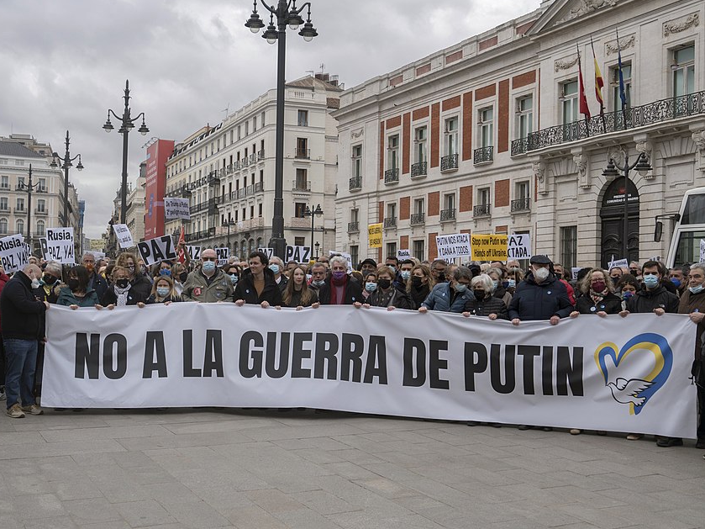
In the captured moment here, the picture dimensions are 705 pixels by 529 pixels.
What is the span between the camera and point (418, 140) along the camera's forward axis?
4672 centimetres

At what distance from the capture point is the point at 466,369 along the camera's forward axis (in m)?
9.65

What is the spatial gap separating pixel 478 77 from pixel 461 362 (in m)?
34.3

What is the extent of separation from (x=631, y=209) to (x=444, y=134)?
13.8 metres

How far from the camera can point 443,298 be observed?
34.1 feet

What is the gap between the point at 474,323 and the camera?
9.74 m

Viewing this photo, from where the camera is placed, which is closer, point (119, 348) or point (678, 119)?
point (119, 348)

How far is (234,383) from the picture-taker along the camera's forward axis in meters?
9.90

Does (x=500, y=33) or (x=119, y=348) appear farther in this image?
(x=500, y=33)

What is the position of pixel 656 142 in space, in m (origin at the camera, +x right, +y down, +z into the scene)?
(11.28, -4.51, 31.72)

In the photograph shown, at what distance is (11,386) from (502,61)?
3459cm

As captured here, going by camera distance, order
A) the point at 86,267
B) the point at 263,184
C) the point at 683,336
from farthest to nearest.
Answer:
the point at 263,184
the point at 86,267
the point at 683,336

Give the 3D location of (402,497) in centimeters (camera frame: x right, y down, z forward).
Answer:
(37, 174, 628)

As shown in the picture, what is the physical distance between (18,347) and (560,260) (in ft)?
96.9

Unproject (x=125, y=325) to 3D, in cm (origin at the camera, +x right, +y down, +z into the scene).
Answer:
(-271, 73, 1000)

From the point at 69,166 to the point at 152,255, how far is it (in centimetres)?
2401

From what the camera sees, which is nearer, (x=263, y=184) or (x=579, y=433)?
(x=579, y=433)

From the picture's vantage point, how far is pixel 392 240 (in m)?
48.3

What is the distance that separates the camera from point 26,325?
378 inches

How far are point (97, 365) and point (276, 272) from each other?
9.54ft

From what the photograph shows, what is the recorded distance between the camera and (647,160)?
31107 mm

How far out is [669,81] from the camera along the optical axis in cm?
3179

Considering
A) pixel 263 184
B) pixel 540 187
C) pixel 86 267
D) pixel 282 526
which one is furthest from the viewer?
pixel 263 184
